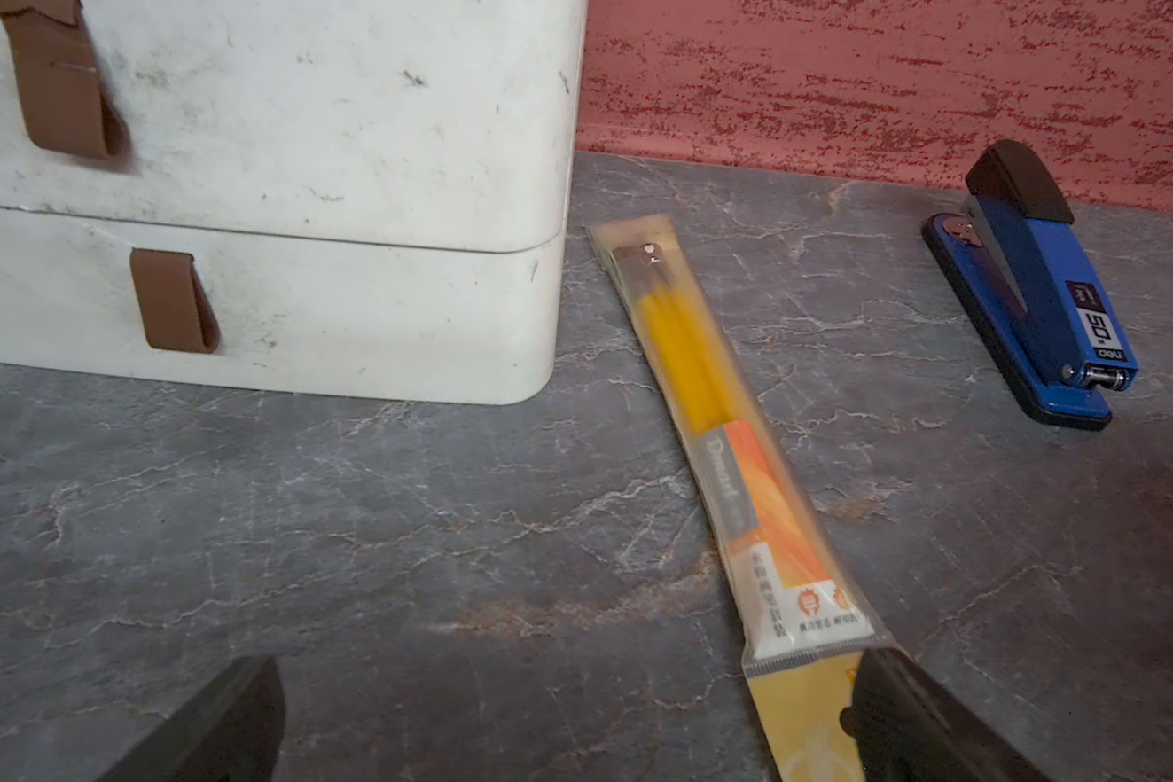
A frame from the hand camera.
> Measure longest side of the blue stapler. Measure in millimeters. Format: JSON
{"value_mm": 143}
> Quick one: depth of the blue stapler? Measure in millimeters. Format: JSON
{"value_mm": 306}
